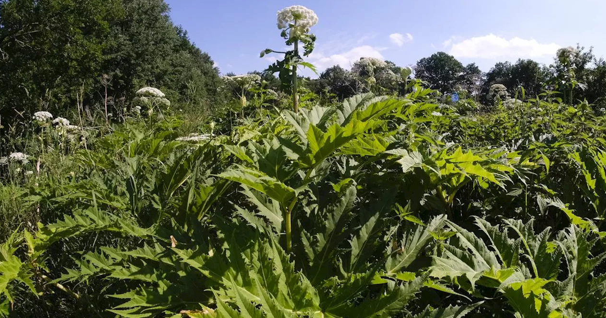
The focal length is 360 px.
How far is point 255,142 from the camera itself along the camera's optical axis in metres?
1.35

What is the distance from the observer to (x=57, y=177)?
2.93 meters

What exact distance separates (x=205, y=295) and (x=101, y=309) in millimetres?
819

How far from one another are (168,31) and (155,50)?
2.45 metres

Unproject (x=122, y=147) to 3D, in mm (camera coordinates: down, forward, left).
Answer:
(-76, 2342, 1159)

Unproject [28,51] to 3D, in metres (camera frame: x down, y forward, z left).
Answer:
(-5.15, 17.36, 13.12)

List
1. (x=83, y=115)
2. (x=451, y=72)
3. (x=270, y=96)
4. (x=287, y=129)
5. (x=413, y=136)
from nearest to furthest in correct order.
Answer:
(x=413, y=136) < (x=287, y=129) < (x=270, y=96) < (x=83, y=115) < (x=451, y=72)

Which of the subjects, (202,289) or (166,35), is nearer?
(202,289)

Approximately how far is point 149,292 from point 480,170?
102 centimetres

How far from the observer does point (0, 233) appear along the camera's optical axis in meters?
2.57

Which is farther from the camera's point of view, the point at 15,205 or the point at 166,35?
the point at 166,35

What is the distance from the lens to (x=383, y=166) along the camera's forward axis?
56.2 inches

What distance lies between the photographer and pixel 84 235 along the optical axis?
6.27 ft

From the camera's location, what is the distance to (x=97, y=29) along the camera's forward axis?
64.9ft

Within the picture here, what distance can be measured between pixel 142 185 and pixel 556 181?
1957 mm

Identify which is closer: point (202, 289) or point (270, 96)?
point (202, 289)

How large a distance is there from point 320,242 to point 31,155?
4346mm

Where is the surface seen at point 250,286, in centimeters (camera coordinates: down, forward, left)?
(34, 96, 14)

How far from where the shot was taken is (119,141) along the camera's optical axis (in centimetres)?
272

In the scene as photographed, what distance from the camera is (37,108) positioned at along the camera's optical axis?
24.6 ft

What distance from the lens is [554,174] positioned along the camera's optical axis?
5.77 feet

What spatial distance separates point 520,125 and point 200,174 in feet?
6.49

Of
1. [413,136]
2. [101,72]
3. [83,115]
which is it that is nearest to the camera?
[413,136]
